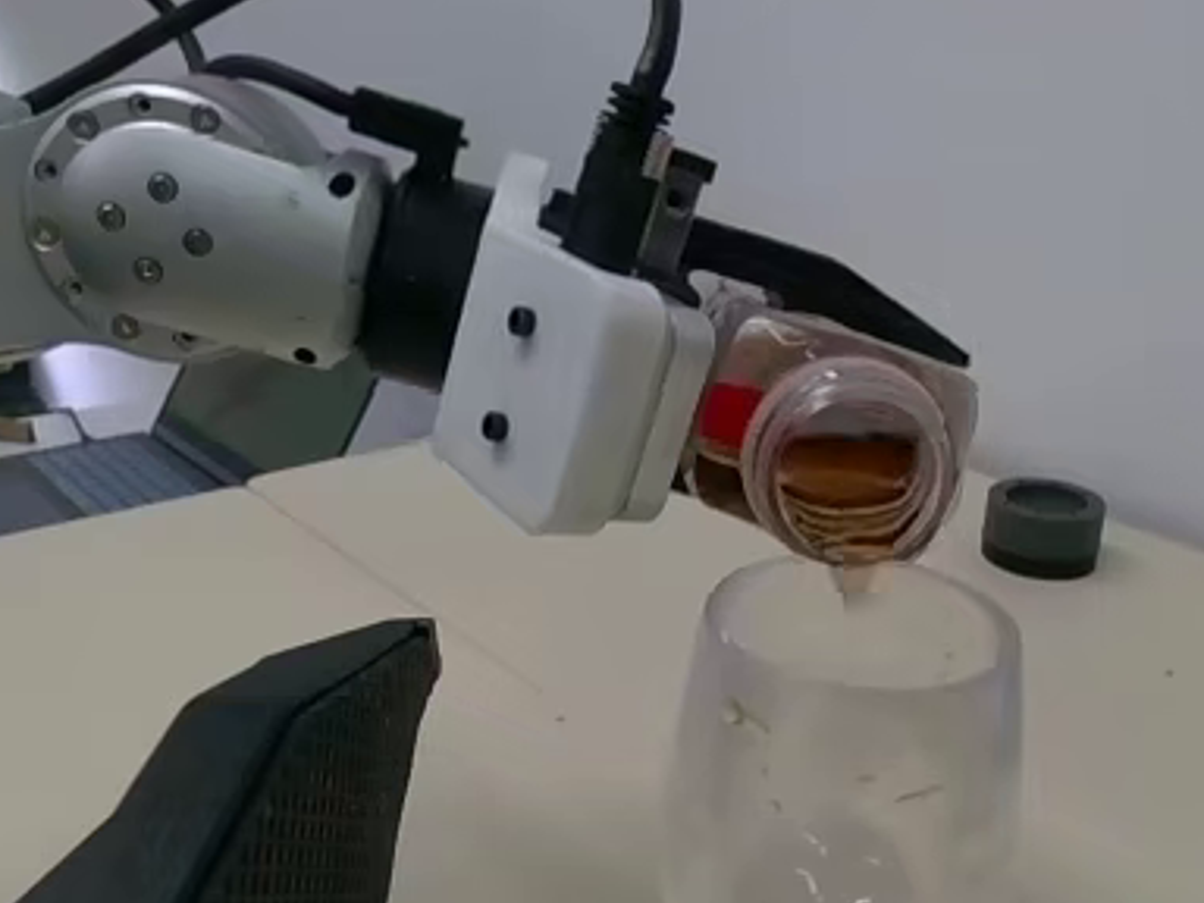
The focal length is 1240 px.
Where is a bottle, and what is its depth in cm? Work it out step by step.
Location: (873, 418)
Edge pixels: (703, 393), (954, 491)
Apparent span = √((954 − 703)² + (491 − 393)²) = 269 px
Real span ≈ 5.2 cm
Distance = focal length × real span ÷ apparent span = 1240 × 5.2 ÷ 269 = 24.0 cm
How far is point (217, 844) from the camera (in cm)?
6.5
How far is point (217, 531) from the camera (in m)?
0.694
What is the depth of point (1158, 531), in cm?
73.7
